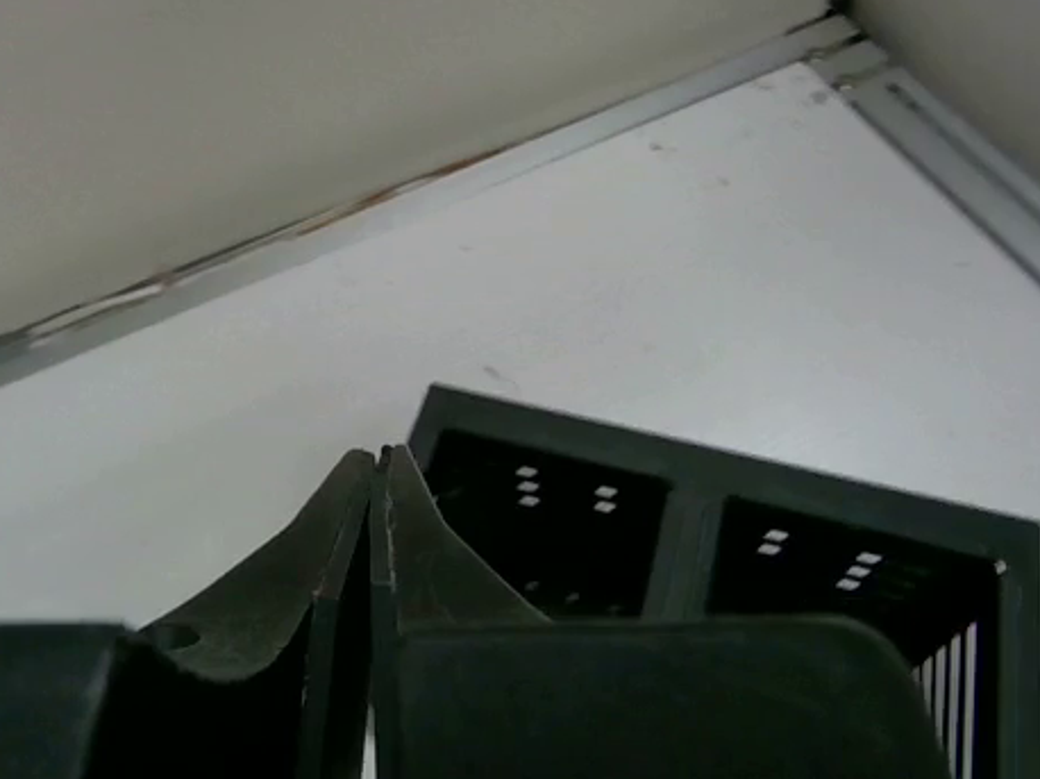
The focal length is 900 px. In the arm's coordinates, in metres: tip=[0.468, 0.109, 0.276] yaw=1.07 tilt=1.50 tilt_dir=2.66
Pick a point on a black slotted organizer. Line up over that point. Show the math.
Black slotted organizer: pixel (611, 525)
Spot straight below the gripper: (505, 772)
Offset right in the image ≈ 0.047 m
Offset up in the image ≈ 0.059 m
Image right, in the arm's axes = (cos(yaw), sin(yaw)) = (cos(1.07), sin(1.07)) = (0.480, 0.877)
Image up, in the arm's axes = (-sin(yaw), cos(yaw)) = (-0.877, 0.480)
Move = offset right * image right + offset up * image up = 0.047 * (0.480, 0.877) + 0.059 * (-0.877, 0.480) = (-0.029, 0.070) m
New position = tip + move = (0.468, 0.109) + (-0.029, 0.070) = (0.439, 0.179) m
Distance to move = sqrt((-0.029)^2 + 0.070^2) = 0.076 m
Lined up to begin with (within 0.02 m)? 0.076 >= 0.02, so no
